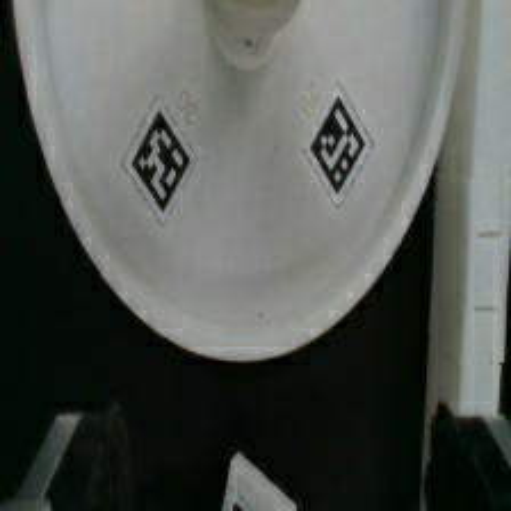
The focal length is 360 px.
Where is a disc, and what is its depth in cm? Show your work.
Position in the image: (240, 215)
Edges: (53, 180), (427, 180)
Span in the image = 427 - 53 = 374 px
Physical span: about 17.4 cm
Depth = focal length * physical span / span in the image = 360 * 17.4 / 374 = 16.7 cm
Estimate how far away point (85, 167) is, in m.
0.174
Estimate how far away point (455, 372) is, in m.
0.179
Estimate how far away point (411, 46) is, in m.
0.181
